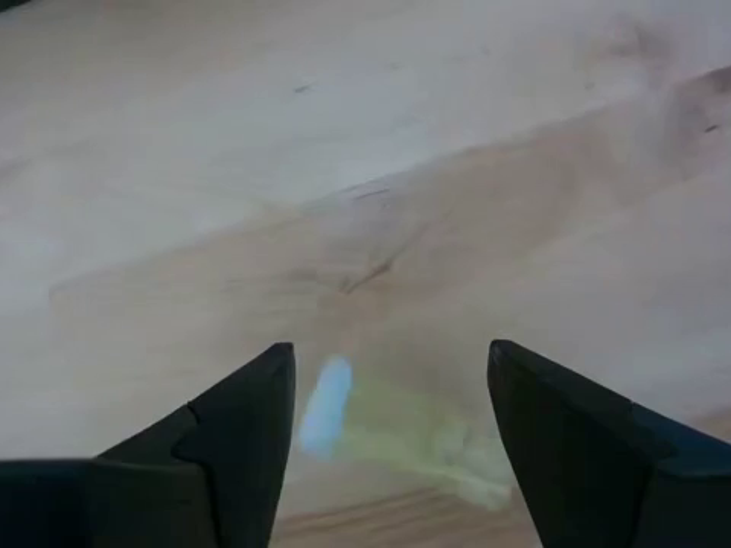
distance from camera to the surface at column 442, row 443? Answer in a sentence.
Measured from the camera, the surface at column 442, row 443 is 0.163 meters away.
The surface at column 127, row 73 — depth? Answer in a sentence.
The depth of the surface at column 127, row 73 is 0.161 meters.
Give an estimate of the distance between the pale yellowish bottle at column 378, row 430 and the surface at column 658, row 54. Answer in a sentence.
The real-world distance between the pale yellowish bottle at column 378, row 430 and the surface at column 658, row 54 is approximately 0.150 meters.
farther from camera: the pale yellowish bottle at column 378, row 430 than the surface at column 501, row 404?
Yes
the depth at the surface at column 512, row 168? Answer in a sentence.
The depth of the surface at column 512, row 168 is 0.160 meters.
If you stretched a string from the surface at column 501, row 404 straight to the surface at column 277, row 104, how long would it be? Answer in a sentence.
The distance from the surface at column 501, row 404 to the surface at column 277, row 104 is 0.117 meters.
